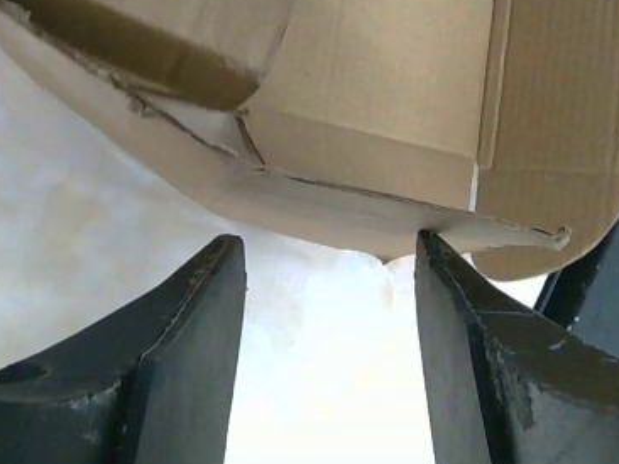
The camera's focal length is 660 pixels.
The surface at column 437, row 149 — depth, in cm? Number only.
24.2
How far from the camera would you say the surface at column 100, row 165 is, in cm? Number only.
19.3
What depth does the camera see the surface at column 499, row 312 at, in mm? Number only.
97
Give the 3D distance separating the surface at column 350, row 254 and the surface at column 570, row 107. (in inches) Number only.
3.6
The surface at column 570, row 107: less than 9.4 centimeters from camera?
No
